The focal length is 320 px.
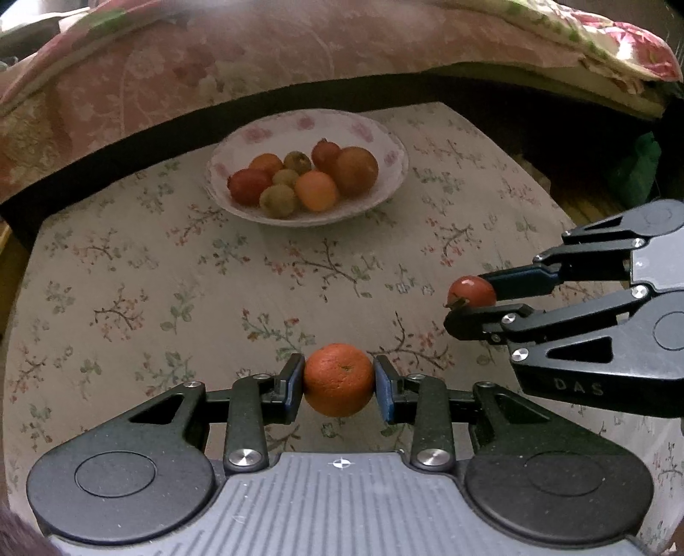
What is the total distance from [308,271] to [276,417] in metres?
0.142

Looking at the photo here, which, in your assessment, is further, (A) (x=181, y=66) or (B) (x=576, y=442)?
(A) (x=181, y=66)

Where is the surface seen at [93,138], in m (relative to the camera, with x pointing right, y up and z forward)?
(-0.277, 0.168, 0.247)

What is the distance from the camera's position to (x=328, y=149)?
26.9cm

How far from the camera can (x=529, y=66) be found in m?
0.366

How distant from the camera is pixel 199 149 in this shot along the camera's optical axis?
0.321 meters

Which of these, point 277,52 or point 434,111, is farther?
point 434,111

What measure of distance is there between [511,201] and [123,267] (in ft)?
1.217

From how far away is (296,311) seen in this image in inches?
8.39

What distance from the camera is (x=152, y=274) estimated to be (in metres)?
0.227

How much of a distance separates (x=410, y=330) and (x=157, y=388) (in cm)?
17.1

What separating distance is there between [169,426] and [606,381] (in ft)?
0.413

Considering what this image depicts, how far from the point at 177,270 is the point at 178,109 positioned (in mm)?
190

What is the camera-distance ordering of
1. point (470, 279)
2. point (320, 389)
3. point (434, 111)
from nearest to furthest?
point (320, 389) → point (470, 279) → point (434, 111)

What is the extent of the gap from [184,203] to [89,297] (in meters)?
0.127

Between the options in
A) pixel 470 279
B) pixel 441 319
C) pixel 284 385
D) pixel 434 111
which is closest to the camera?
pixel 284 385

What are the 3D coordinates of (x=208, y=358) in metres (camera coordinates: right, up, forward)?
(-0.086, -0.045, 0.191)

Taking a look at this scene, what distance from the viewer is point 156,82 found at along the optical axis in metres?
0.245

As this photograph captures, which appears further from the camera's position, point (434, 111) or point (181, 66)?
point (434, 111)

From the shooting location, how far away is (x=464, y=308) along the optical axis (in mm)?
162

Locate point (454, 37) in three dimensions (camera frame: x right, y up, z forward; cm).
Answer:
(15.1, 33.7, 31.0)

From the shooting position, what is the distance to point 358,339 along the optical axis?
7.97 inches

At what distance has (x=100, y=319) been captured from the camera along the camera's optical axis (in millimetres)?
200
